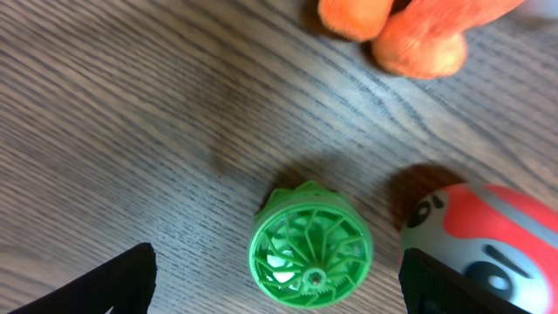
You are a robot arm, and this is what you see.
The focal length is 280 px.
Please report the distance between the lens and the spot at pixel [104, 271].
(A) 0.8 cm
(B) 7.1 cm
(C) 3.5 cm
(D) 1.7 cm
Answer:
(B) 7.1 cm
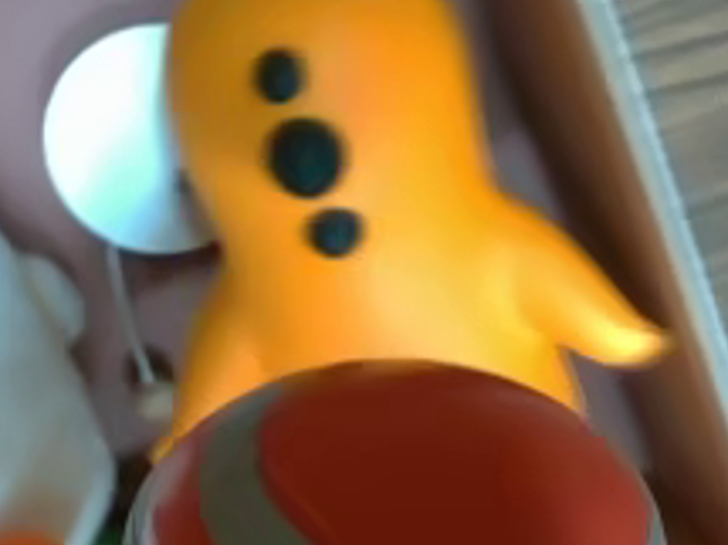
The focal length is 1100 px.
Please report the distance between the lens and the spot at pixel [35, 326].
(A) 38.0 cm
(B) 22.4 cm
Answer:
(B) 22.4 cm
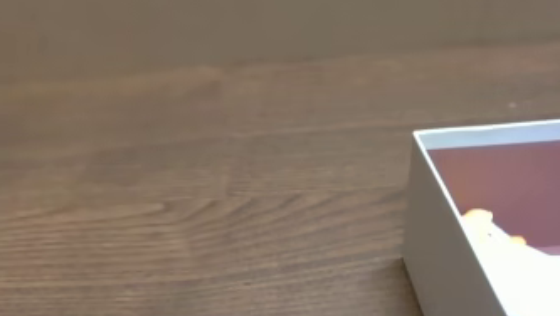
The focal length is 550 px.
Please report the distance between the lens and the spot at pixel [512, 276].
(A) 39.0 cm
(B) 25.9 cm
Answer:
(B) 25.9 cm
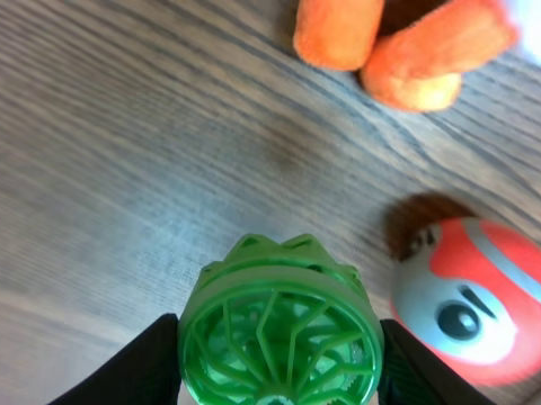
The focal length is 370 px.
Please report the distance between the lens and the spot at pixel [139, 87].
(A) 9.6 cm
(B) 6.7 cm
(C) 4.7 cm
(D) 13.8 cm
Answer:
(D) 13.8 cm
